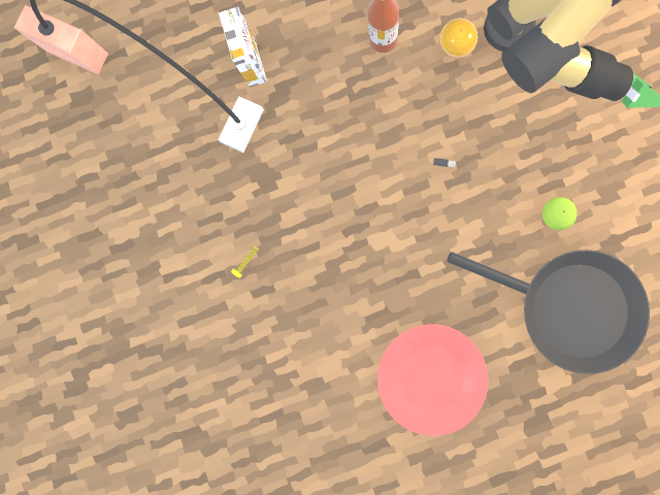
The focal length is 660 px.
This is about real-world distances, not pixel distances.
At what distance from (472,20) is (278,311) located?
72.8 cm

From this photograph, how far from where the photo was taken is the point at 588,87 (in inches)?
38.90

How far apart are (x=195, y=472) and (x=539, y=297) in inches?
30.73

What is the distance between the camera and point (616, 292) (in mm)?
1308

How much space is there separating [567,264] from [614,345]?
0.18 meters

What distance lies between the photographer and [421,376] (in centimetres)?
132.8

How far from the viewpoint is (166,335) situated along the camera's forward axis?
1.38 meters

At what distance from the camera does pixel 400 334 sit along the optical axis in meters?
1.32

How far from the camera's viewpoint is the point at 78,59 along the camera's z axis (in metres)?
1.34

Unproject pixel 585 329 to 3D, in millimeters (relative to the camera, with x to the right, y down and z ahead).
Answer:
(509, 164, 1307)

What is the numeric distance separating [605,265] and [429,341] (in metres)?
0.38

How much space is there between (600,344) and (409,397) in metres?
0.39

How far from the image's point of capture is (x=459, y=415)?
1.31 metres

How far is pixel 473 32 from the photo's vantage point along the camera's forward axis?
4.309 feet

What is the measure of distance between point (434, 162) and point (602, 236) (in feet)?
1.21

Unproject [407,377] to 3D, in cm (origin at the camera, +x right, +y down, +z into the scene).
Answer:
(15.7, 26.2, 133.0)

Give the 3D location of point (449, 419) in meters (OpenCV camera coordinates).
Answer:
(0.236, 0.340, 1.309)

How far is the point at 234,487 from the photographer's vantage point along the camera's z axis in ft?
4.42
